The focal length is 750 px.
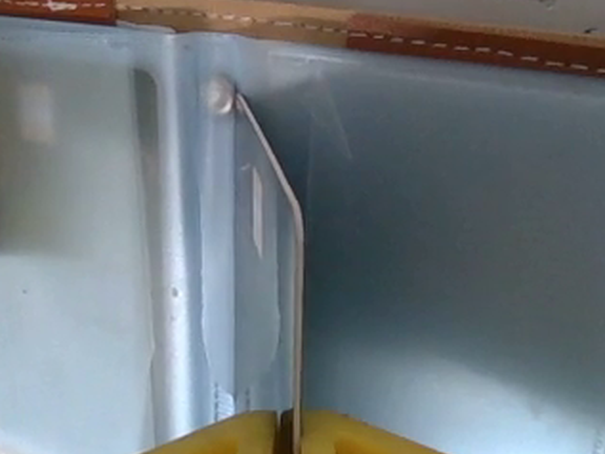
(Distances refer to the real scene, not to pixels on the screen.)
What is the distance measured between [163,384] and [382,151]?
0.060m

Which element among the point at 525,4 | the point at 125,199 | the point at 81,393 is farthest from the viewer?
the point at 81,393

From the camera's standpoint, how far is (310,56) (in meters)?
0.113

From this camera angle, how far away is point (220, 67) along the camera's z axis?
11.7cm

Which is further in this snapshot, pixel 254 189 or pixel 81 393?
pixel 81 393

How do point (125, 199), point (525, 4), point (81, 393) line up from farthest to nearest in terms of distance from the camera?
point (81, 393), point (125, 199), point (525, 4)

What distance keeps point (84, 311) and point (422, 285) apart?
0.213 feet

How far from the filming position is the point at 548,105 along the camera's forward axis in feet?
0.333

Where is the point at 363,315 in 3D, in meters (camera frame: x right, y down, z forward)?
(0.010, 0.014, 0.122)

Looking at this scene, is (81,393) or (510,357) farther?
(81,393)

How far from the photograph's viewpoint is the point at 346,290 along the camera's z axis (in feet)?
0.399

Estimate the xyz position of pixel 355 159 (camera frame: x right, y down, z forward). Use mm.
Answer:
(8, -10, 114)

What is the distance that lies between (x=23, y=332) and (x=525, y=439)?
9.8 centimetres

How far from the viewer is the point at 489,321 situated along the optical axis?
115mm

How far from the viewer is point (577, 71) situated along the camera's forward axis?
9.9 centimetres

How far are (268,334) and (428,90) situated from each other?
0.047m

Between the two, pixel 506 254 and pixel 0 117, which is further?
pixel 0 117

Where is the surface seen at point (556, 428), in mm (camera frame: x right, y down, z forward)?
(38, 30, 117)

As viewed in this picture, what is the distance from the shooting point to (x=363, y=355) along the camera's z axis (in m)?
0.125

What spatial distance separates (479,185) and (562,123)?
14 mm

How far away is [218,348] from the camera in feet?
0.432

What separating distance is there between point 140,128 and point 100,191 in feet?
0.052

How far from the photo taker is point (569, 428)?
0.116 m
